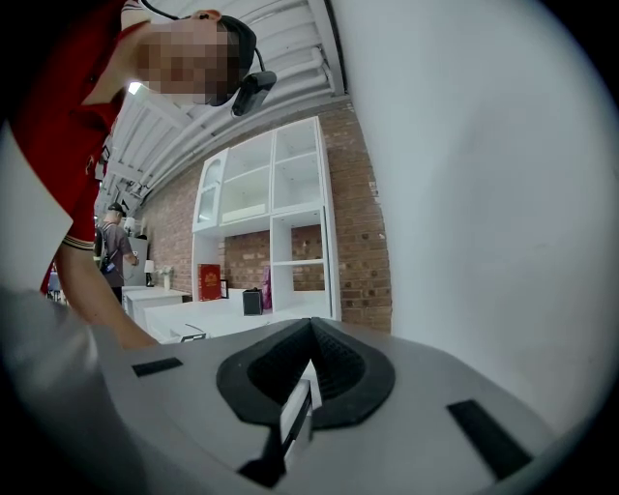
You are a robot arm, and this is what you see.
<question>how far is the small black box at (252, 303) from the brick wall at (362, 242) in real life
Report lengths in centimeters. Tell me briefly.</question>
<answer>approx 73.0 centimeters</answer>
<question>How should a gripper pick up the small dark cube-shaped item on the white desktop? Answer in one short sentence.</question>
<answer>Grip it gently by two opposite sides and lift it straight up, without bumping the things beside it.</answer>
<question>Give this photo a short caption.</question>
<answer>Wide-angle gripper view of a room with white shelving</answer>
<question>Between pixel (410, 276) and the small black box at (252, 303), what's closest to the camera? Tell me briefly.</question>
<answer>pixel (410, 276)</answer>
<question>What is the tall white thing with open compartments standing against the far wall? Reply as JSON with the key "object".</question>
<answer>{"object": "shelving unit"}</answer>
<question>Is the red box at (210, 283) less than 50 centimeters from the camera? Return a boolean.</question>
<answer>false</answer>
